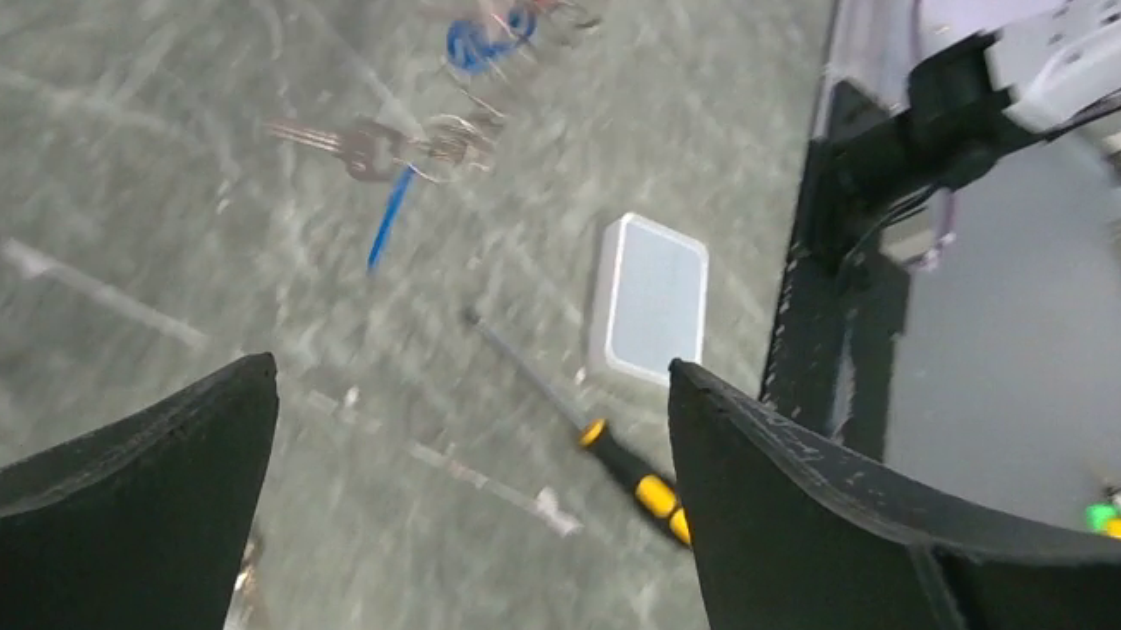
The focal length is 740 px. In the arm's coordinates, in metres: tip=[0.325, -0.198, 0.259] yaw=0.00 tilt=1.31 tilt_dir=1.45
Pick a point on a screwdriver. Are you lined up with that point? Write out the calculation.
Screwdriver: at (637, 478)
Where the gripper would land, going straight down: (275, 499)
Error right in the image ≈ 0.199 m
Error up in the image ≈ 0.022 m
Image right, in the arm's axes = (cos(yaw), sin(yaw)) = (cos(0.00), sin(0.00)) = (1.000, 0.000)
Image up, in the arm's axes = (-sin(yaw), cos(yaw)) = (0.000, 1.000)
Move = error right · image right + error up · image up = 0.199 · (1.000, 0.000) + 0.022 · (0.000, 1.000) = (0.199, 0.022) m
New position = tip + move = (0.325, -0.198) + (0.199, 0.022) = (0.524, -0.176) m
Length of the move = √(0.199² + 0.022²) = 0.200 m
Lined up (within 0.02 m)? 0.200 ≥ 0.02, so no
